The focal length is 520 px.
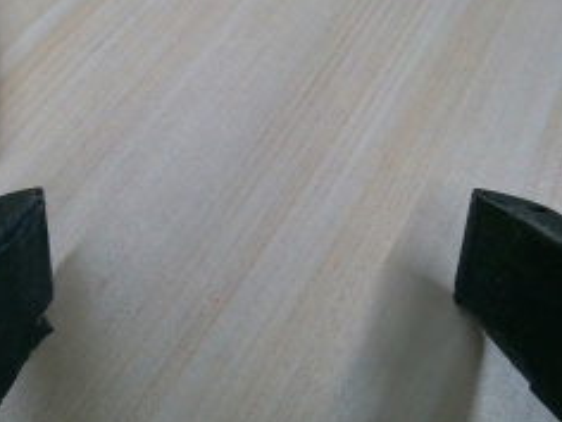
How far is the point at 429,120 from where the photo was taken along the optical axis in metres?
0.128

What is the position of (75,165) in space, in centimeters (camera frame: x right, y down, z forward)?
(-4.6, -1.0, 11.0)

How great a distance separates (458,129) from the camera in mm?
128

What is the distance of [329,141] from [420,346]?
0.157 ft

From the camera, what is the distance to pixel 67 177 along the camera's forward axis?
109 millimetres

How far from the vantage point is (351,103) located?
0.127 m

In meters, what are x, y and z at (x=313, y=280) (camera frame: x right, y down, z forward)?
(0.006, 0.014, 0.107)

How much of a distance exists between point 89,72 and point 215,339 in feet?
0.237

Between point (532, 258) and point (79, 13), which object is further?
point (79, 13)

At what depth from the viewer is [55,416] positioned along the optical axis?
0.292ft

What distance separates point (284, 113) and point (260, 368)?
0.193 feet

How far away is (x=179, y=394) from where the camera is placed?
0.094 m

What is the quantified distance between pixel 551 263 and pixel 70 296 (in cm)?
8.2

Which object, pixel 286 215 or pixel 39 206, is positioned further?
pixel 286 215

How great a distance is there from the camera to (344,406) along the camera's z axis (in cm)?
9.7

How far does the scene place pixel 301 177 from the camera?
0.117 metres

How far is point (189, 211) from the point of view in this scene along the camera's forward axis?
0.359ft

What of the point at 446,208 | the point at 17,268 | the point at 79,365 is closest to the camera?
the point at 17,268

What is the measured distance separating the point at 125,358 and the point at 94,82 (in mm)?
67

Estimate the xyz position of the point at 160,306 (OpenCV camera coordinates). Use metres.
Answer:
(-0.024, 0.019, 0.100)

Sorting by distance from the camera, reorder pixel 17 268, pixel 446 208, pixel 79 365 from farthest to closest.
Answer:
pixel 446 208 > pixel 79 365 > pixel 17 268

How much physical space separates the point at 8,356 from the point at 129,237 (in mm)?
39

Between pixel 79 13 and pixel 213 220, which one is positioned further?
pixel 79 13
